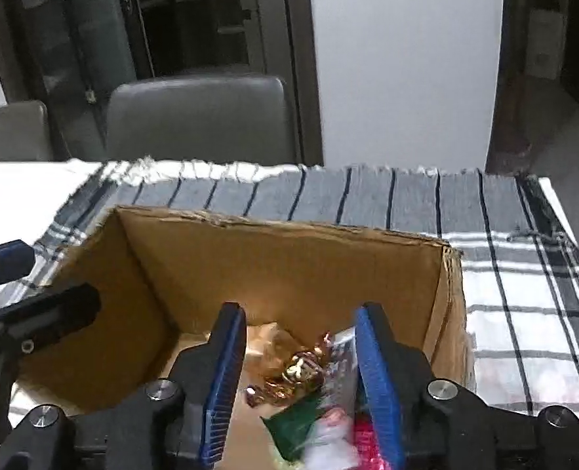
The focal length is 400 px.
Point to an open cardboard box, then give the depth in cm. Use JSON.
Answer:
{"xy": [288, 229], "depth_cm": 23.8}

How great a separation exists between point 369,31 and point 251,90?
696 mm

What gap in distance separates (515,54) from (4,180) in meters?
3.343

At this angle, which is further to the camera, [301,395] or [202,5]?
[202,5]

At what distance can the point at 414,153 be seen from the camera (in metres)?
1.344

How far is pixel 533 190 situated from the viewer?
46.9cm

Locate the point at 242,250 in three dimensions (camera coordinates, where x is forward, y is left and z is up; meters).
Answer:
(0.257, 0.030, -0.010)

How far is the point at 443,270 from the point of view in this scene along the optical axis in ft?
0.708

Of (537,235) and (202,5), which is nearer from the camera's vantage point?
(537,235)

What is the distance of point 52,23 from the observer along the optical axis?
139.4cm

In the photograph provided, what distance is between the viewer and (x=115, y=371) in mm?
283

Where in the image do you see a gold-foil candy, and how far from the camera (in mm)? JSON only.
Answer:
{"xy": [295, 373], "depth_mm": 278}

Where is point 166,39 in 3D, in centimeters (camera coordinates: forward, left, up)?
(308.9, 107.6, 167.5)

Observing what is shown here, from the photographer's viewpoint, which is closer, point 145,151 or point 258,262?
point 258,262

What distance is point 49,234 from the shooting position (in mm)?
516

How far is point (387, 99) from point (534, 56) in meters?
2.286

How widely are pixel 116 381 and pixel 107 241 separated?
11.2 cm

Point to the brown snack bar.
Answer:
(344, 360)

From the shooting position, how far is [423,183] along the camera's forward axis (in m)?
0.511

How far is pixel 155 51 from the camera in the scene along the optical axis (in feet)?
9.962
